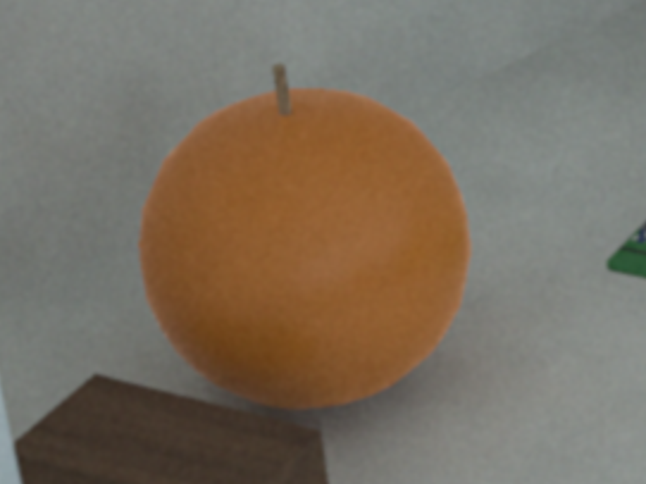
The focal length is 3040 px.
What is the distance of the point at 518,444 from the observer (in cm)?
60.0

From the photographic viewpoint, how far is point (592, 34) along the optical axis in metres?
0.75

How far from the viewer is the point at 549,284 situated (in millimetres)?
651

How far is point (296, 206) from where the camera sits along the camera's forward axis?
1.916 feet
